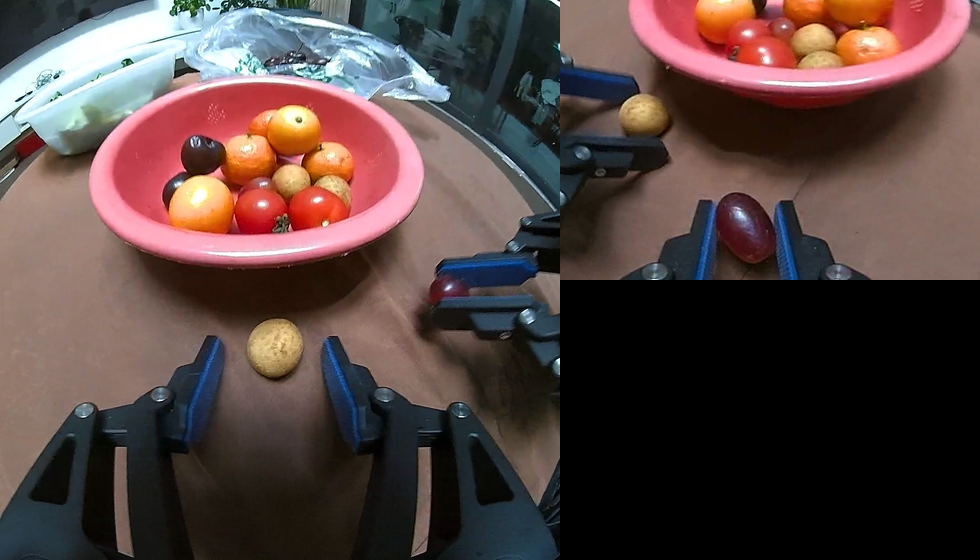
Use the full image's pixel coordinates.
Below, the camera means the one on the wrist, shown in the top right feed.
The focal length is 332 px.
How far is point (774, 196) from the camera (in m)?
0.15
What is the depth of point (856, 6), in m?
0.16
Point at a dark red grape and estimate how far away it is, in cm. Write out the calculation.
Pixel: (746, 228)
Opposite edges: (727, 194), (761, 263)
Apparent size = sqrt((761 - 727)^2 + (263 - 194)^2) = 77 px
Physical size: about 2.8 cm
Depth = focal length * physical size / apparent size = 332 * 2.8 / 77 = 12.1 cm
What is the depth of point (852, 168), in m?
0.15
